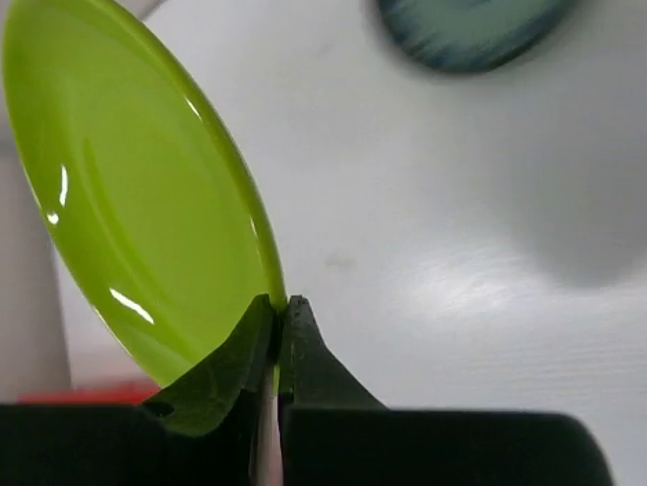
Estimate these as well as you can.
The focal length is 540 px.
Which object lies further away from the lens, the spot at [20, 363] or the spot at [643, 477]?
Answer: The spot at [20, 363]
More than 40cm between the camera and the spot at [221, 271]? Yes or no?
Answer: No
From the camera's point of view, is the spot at [253, 118] or the spot at [156, 4] farther away?
Answer: The spot at [156, 4]
